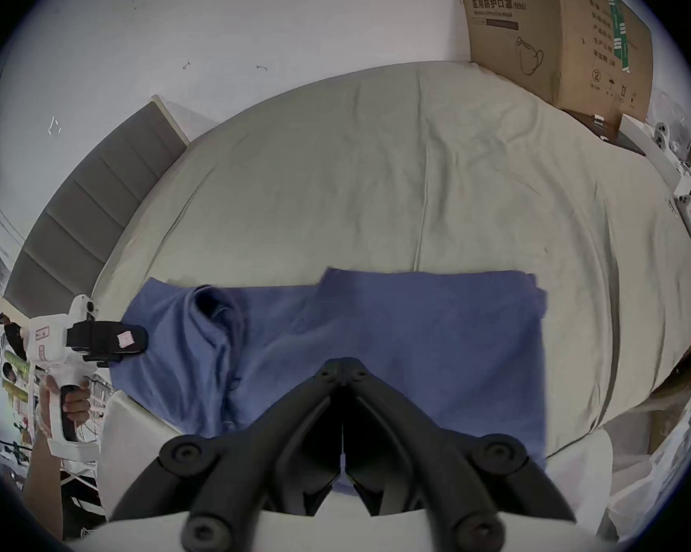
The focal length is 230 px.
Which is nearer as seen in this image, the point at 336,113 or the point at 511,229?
the point at 511,229

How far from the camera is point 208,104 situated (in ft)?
2.542

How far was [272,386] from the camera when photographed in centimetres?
16.4

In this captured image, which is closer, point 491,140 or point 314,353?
point 314,353

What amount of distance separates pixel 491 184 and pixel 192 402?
40.0 cm

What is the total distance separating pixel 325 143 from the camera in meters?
0.353

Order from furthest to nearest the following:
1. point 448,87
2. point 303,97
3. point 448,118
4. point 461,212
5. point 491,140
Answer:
1. point 303,97
2. point 448,87
3. point 448,118
4. point 491,140
5. point 461,212

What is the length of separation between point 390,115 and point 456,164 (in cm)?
20.8

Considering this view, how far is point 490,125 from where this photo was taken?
275mm

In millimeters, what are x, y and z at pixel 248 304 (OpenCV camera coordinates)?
(-99, 30, 217)

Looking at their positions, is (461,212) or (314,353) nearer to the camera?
(314,353)

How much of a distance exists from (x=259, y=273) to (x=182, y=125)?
4.236ft

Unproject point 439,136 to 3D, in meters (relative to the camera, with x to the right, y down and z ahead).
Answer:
(0.145, -0.212, 0.283)

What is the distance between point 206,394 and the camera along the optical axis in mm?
169

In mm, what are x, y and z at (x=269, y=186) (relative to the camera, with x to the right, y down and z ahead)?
(-121, -142, 328)

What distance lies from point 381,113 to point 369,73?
0.499 m

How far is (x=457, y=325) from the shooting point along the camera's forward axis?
158 millimetres

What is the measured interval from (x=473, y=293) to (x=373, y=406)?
13.7 cm

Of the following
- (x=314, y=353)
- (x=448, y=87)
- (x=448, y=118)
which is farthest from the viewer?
(x=448, y=87)

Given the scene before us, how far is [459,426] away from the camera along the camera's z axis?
118 mm

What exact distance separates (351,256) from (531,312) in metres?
0.169

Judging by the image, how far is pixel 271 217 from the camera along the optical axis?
0.935ft

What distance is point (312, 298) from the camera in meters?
0.201
